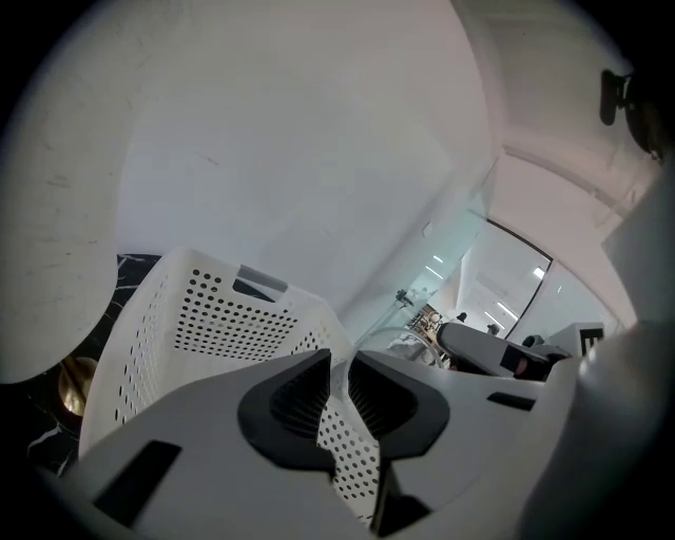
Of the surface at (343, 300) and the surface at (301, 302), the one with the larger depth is the surface at (343, 300).
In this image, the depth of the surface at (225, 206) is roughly 37.8 cm.
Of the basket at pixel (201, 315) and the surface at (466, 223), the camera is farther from the surface at (466, 223).
